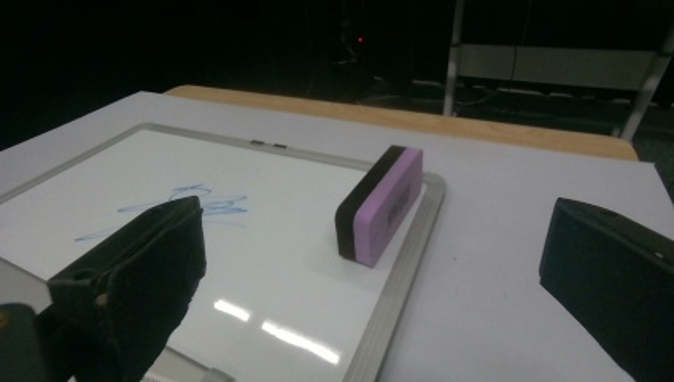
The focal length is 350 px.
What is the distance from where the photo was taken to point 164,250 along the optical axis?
0.228ft

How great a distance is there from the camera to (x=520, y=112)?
1.894 meters

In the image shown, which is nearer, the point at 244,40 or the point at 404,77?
the point at 244,40

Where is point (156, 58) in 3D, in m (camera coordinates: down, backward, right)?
(-0.384, -0.995, -0.521)

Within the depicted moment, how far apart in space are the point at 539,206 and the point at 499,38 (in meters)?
1.506

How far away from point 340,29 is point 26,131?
1.614 m

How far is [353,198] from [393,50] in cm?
194.0

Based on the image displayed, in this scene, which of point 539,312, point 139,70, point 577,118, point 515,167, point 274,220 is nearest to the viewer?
point 539,312

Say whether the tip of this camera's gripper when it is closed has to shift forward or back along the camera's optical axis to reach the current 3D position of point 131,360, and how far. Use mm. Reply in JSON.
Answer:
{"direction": "back", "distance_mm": 52}

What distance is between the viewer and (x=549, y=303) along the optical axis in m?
0.238

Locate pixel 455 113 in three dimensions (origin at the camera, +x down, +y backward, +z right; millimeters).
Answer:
(-403, -1809, 624)

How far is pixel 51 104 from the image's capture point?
0.666 m

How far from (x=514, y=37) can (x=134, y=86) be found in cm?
150.4

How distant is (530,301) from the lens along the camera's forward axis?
240mm

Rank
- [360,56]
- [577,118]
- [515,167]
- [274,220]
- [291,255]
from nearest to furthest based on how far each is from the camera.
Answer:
[291,255]
[274,220]
[515,167]
[577,118]
[360,56]

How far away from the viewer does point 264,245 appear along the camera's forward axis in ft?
0.958

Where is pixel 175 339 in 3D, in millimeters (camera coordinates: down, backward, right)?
(99, -229, -107)

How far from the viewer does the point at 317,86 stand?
1.702m

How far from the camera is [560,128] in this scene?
171.0cm

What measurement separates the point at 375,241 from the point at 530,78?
5.420 ft

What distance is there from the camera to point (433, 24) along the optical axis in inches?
69.73

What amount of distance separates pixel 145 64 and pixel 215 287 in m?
0.918

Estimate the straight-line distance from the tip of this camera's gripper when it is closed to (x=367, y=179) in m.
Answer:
0.161

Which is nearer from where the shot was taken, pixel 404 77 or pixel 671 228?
pixel 671 228

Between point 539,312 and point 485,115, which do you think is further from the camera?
point 485,115

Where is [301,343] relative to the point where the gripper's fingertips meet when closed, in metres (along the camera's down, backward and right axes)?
(0.091, -0.108, -0.031)

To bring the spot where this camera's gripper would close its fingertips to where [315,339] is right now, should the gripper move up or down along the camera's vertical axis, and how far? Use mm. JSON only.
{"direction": "down", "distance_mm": 89}
